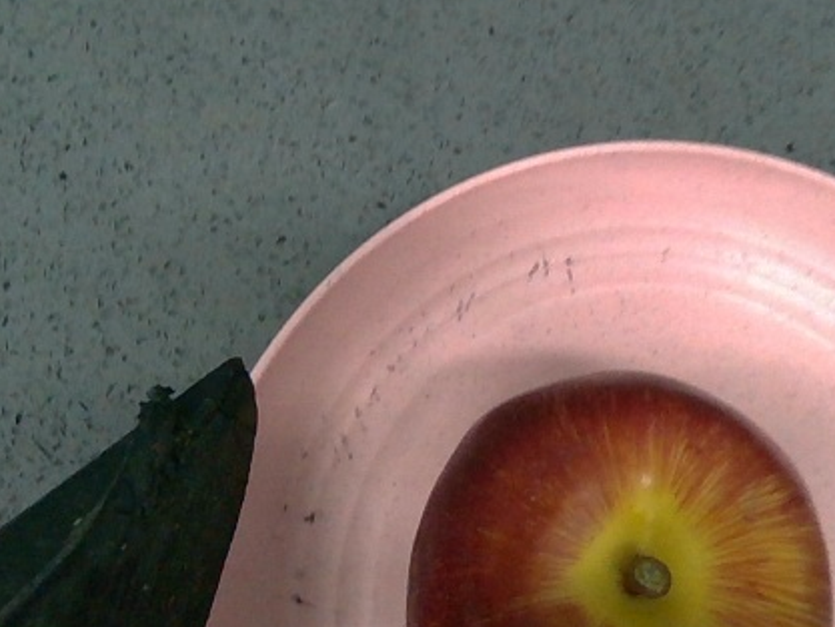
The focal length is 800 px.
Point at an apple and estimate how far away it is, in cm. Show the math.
Position in the image: (617, 555)
Edge pixels: (415, 543), (823, 543)
Span in the image = 823 - 415 = 408 px
True span ≈ 6.8 cm
Distance = focal length * true span / span in the image = 800 * 6.8 / 408 = 13.3 cm
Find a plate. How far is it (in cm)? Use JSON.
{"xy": [745, 275], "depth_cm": 21.7}
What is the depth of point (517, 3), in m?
0.263
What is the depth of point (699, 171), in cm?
21.0
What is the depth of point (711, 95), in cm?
25.3
